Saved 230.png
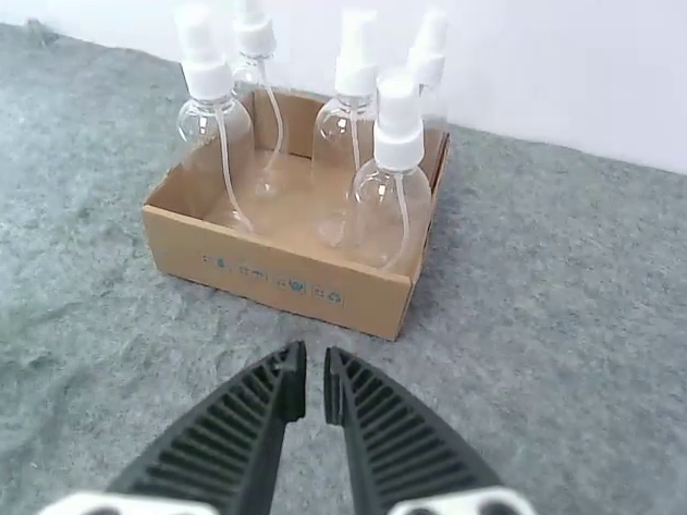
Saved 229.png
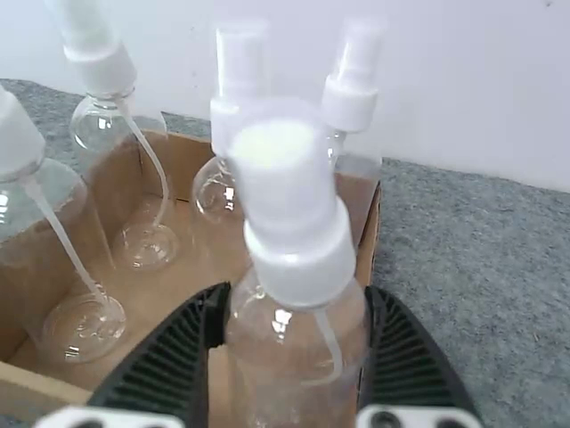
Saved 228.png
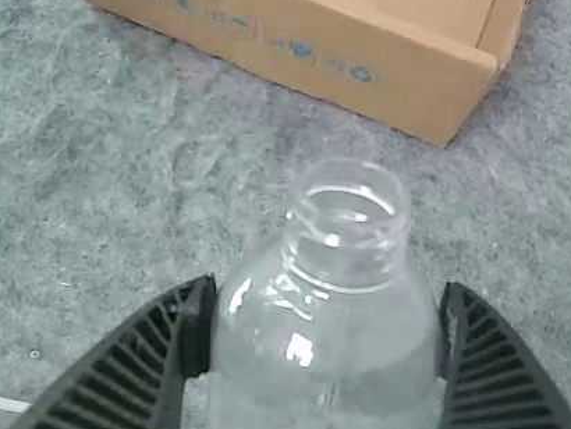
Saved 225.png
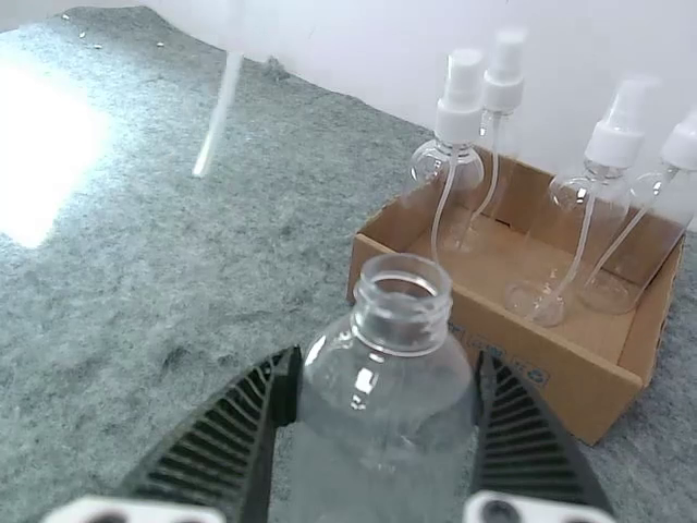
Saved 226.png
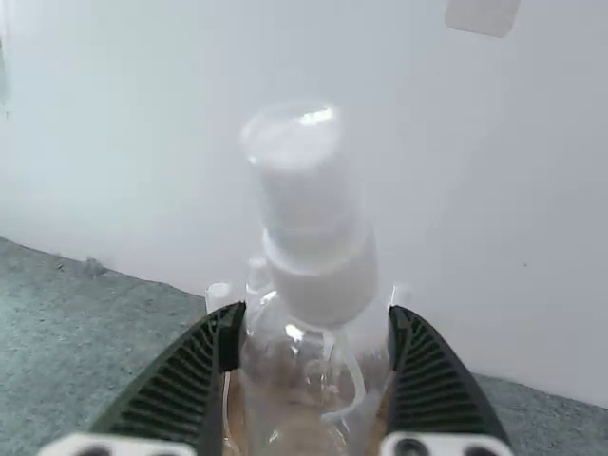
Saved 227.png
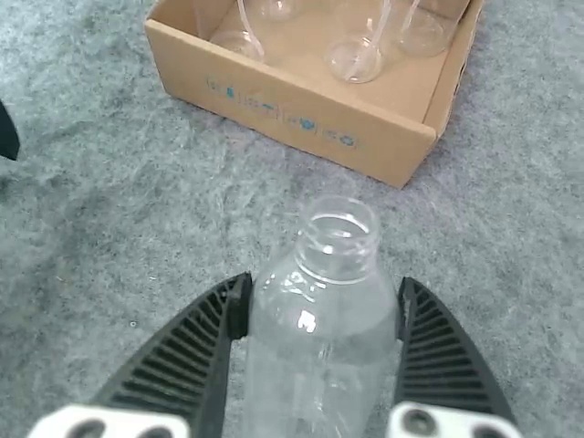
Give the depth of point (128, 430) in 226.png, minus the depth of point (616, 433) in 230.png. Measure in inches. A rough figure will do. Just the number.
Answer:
-7
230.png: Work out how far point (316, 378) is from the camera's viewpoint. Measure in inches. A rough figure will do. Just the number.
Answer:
10
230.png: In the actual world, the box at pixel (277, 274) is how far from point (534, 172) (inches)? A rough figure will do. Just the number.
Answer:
10
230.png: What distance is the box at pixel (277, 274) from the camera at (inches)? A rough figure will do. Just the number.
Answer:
11
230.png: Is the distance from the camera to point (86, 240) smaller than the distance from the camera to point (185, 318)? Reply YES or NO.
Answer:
NO
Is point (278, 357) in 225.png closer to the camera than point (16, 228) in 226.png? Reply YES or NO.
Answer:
YES
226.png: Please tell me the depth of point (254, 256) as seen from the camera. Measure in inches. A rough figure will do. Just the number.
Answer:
21
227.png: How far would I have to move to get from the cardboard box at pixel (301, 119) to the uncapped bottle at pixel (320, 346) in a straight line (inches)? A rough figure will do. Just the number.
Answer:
5
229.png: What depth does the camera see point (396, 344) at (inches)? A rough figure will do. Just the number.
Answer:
4
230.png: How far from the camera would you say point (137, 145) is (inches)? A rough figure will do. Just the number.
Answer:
16
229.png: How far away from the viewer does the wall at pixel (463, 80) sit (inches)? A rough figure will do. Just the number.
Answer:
12
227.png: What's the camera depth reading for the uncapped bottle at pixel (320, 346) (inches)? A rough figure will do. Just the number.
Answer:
5
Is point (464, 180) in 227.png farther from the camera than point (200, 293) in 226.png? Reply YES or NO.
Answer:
NO
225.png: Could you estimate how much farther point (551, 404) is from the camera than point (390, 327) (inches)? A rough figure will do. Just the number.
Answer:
5
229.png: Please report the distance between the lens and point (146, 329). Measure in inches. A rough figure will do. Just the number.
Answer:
8
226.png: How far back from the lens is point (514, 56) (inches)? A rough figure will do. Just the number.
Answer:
15
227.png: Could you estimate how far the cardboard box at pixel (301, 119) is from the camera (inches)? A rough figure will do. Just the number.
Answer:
9
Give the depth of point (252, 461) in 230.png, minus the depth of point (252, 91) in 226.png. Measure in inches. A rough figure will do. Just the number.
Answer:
-15
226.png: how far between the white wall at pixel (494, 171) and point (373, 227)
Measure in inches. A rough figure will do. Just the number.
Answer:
5
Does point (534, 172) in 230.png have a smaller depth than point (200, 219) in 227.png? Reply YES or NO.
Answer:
NO
